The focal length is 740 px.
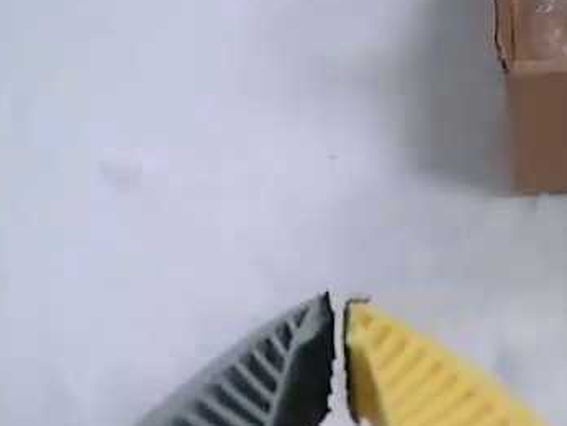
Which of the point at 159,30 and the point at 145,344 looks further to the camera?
the point at 159,30

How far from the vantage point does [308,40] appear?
12.82 inches

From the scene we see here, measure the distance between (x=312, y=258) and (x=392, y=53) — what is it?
0.330ft

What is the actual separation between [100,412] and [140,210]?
0.079m

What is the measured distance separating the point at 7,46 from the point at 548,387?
1.012ft

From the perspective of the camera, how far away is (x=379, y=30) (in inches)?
12.45

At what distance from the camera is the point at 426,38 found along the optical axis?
1.000 ft

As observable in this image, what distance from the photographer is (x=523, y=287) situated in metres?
0.230

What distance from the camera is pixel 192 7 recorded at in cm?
36.4

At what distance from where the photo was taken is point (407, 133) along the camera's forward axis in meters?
0.278

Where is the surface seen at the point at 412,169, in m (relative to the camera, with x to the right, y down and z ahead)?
(0.047, -0.016, 0.268)

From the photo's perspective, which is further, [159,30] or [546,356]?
[159,30]

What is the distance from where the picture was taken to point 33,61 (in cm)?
37.6

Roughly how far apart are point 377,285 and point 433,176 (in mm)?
47

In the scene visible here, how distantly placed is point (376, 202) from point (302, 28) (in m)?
0.106

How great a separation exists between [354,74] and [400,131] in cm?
4.0

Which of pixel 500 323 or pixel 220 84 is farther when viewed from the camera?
pixel 220 84

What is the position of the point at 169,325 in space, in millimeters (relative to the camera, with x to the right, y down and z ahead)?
(-39, 38, 264)

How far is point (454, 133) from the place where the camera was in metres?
0.272

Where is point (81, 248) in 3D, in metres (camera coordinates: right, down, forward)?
(-0.076, 0.013, 0.297)

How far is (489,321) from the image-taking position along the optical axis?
0.228 metres
